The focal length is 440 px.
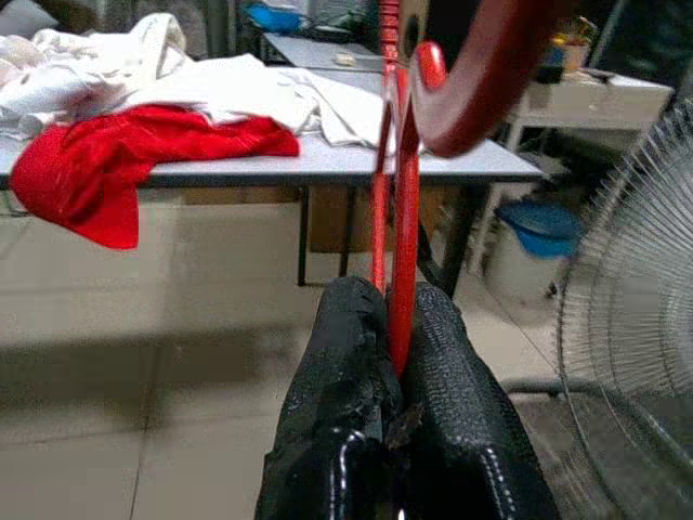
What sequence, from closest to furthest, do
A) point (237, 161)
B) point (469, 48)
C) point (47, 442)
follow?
point (469, 48) → point (237, 161) → point (47, 442)

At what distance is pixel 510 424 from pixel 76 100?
1.921ft

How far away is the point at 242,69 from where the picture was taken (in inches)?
24.64

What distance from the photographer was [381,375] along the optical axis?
0.064 meters

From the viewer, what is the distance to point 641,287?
393 mm

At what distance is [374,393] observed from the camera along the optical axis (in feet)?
0.200

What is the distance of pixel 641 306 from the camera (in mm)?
394

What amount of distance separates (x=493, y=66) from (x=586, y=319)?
46.9cm

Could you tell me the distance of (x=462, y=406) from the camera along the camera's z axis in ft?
0.195

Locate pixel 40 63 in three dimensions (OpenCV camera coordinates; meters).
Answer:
(-0.377, -0.241, 0.546)

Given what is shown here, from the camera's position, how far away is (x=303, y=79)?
67.8 centimetres

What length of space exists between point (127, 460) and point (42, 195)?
0.725 m

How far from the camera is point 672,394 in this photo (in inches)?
14.97

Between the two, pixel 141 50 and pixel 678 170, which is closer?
pixel 678 170

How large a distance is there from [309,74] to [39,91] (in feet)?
1.184

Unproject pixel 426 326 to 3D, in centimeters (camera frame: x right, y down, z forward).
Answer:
(1.3, 1.1, 7.2)

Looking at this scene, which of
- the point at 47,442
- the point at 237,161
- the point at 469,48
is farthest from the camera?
the point at 47,442

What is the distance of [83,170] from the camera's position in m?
0.428

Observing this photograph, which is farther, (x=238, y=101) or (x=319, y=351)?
(x=238, y=101)

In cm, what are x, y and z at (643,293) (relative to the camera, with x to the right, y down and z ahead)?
(26.9, 3.2, 39.3)

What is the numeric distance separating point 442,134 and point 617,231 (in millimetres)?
430

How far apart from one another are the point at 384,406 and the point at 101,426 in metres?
1.137

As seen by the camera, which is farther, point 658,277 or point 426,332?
point 658,277
